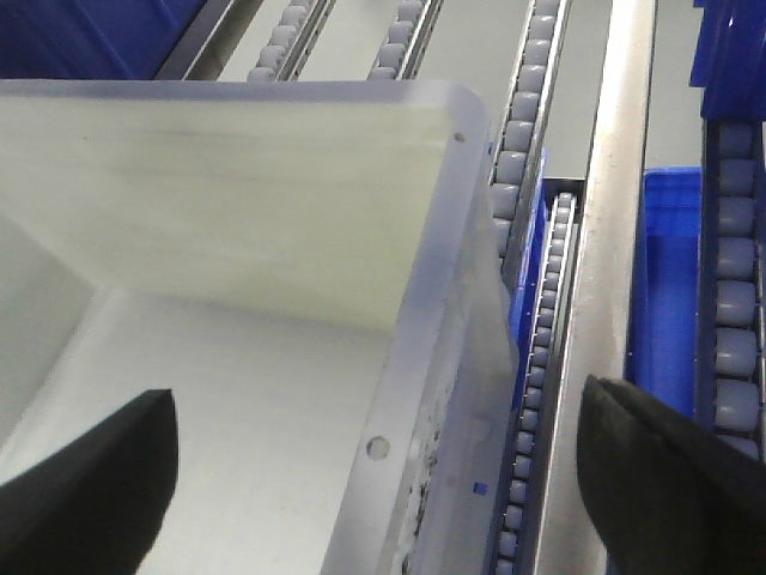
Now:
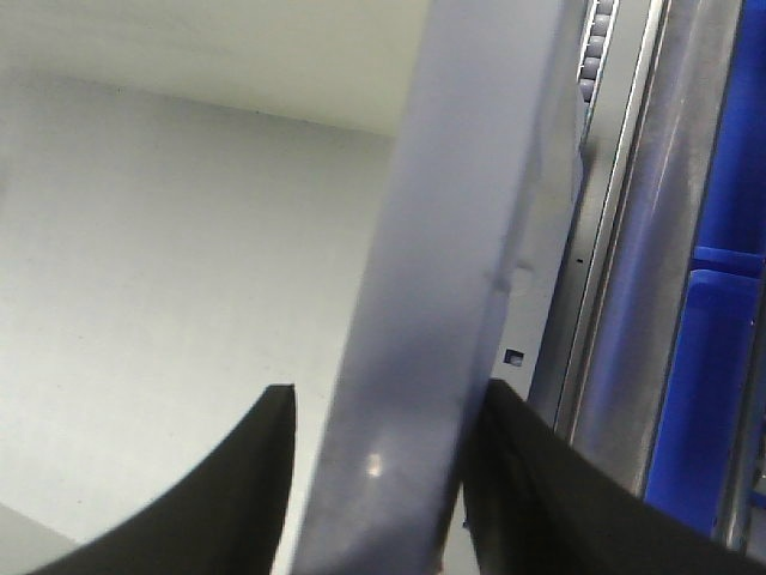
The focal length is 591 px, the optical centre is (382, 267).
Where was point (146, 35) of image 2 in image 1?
[188, 210]
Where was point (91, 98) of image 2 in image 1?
[124, 268]
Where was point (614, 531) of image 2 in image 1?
on the gripper
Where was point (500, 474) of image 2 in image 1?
on the gripper
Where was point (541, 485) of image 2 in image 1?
on the gripper
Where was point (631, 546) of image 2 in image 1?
on the gripper
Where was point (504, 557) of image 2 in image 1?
on the gripper
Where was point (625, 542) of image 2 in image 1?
on the gripper
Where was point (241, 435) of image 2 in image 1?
on the gripper
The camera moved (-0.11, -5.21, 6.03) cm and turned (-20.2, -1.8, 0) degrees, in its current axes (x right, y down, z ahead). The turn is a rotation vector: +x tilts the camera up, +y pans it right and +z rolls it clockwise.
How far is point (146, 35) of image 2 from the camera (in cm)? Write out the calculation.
Match in image 1: (188, 210)
Lens distortion: small
Corrected for the turn = (188, 210) rotated by (20.2, 1.8, 0) degrees = (190, -16)
Disparity in y = -16 - 35 = -51 px
Pixels from centre = -16 - 267 = -283 px
Depth = (focal length · move down - pixels from centre · move ahead) / disparity = (591 · (-5.21) - (-283) · 6.03) / (-51) = (-3079.11 - (-1706.49)) / (-51) = -1372.62 / (-51) = 26.9 cm
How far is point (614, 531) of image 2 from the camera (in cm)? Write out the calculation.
Match in image 1: it moves with the camera, so can't triangulate
Estimated depth ≈ 6.8 cm
